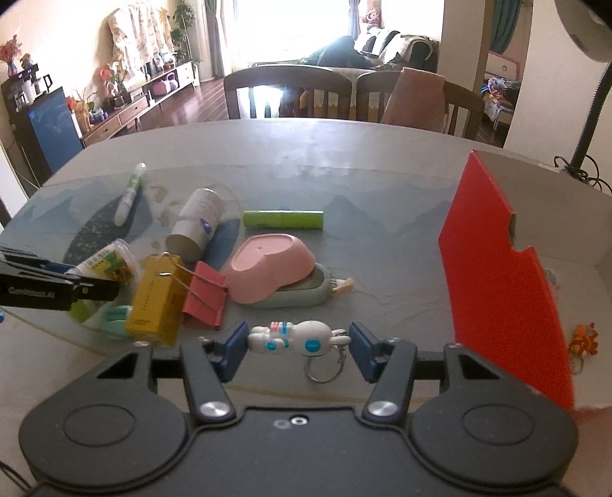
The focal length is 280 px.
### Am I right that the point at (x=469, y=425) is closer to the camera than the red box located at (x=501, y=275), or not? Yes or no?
Yes

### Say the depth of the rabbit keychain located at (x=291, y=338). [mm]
The rabbit keychain located at (x=291, y=338) sits about 127 mm away.

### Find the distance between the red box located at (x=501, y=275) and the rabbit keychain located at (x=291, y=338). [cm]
Roughly 12.5 cm in a straight line.

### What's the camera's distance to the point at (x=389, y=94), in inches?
Roughly 30.3 in.

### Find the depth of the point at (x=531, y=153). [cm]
Maybe 65.6 cm.

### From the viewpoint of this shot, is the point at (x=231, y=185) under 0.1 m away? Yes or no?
No

